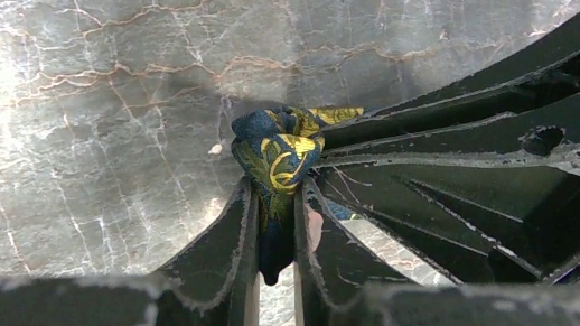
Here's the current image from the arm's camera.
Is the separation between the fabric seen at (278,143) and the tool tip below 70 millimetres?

Yes

